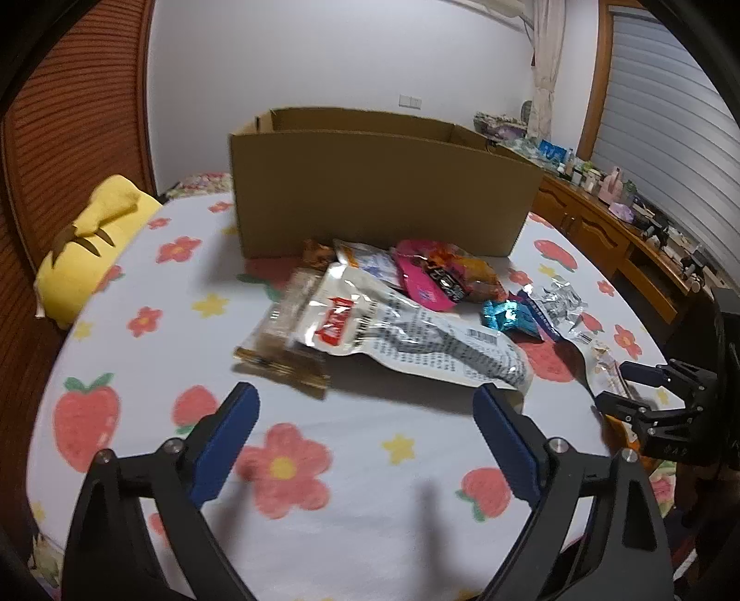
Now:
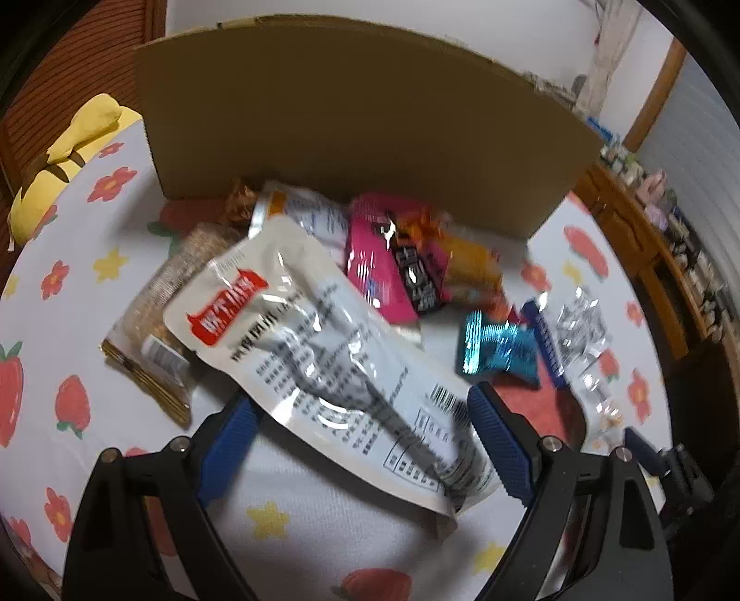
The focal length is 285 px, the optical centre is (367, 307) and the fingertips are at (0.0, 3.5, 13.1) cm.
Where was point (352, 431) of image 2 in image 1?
[440, 362]
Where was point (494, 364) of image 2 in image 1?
[507, 324]
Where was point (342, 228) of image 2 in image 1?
[392, 264]
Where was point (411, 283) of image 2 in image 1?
[445, 287]
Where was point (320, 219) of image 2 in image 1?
[379, 260]
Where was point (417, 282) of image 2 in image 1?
[449, 286]
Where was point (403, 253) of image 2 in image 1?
[435, 272]
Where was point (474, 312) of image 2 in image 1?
[486, 301]
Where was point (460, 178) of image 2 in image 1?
[456, 222]
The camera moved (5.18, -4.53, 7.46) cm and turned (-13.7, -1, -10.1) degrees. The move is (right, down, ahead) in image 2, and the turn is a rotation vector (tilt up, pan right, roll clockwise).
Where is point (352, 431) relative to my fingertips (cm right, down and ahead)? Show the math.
Same point in image 1: (440, 362)
Lens distortion: small
Without the rotation = (440, 362) rotated by (13.7, 1, 10.1) degrees = (439, 306)
Disparity in y = 306 - 431 = -125 px
Pixels from centre = 306 - 307 = -1 px
Depth = (focal length * move down - pixels from centre * move ahead) / disparity = (285 * (-4.53) - (-1) * 7.46) / (-125) = (-1291.05 - (-7.46)) / (-125) = -1283.59 / (-125) = 10.3 cm
Right of the camera ≈ -0.6 cm
Down from the camera ≈ 4.8 cm
Offset = (right, down, depth) - fingertips = (-0.6, 4.8, 10.3) - (0.0, 3.5, 13.1) = (-0.6, 1.3, -2.8) cm
Between the fingers? maybe
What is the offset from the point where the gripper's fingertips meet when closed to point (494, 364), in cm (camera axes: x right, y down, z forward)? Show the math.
Same point in image 1: (507, 324)
Lens distortion: small
Without the rotation = (507, 324) rotated by (13.7, 1, 10.1) degrees = (515, 281)
Disparity in y = 281 - 364 = -83 px
Pixels from centre = 281 - 307 = -26 px
Depth = (focal length * move down - pixels from centre * move ahead) / disparity = (285 * (-4.53) - (-26) * 7.46) / (-83) = (-1291.05 - (-193.96)) / (-83) = -1097.09 / (-83) = 13.2 cm
Right of the camera ≈ 6.4 cm
Down from the camera ≈ 2.9 cm
Offset = (right, down, depth) - fingertips = (6.4, 2.9, 13.2) - (0.0, 3.5, 13.1) = (6.4, -0.6, 0.1) cm
Between the fingers? no
